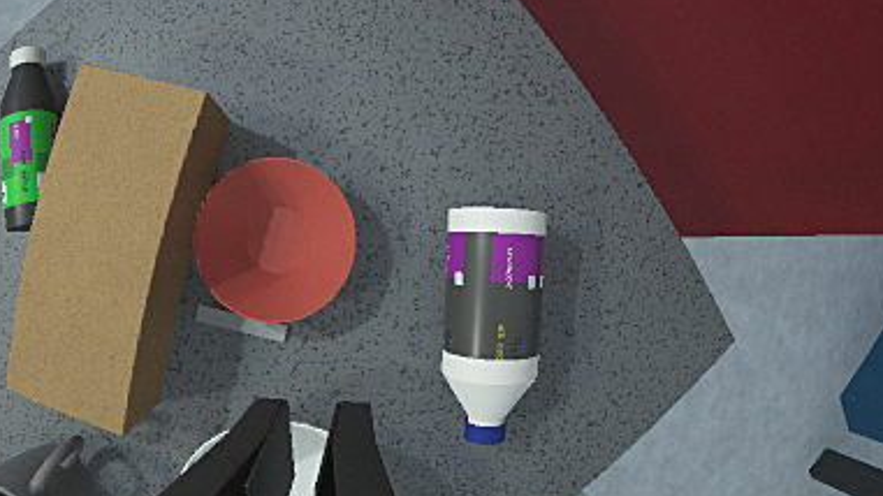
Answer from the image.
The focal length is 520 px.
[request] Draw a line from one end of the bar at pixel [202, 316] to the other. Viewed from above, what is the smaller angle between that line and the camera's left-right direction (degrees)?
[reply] about 13 deg
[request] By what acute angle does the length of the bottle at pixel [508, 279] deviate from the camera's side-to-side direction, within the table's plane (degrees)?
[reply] about 87 deg
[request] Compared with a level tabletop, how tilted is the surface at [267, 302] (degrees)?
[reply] about 48 deg
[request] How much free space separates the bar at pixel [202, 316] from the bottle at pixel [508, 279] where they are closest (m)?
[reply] about 0.11 metres
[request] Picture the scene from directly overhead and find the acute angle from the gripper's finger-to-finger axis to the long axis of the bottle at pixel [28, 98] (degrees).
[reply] about 80 deg
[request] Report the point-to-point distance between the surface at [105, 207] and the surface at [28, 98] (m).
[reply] about 0.13 metres
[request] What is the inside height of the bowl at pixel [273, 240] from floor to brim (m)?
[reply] about 0.03 metres
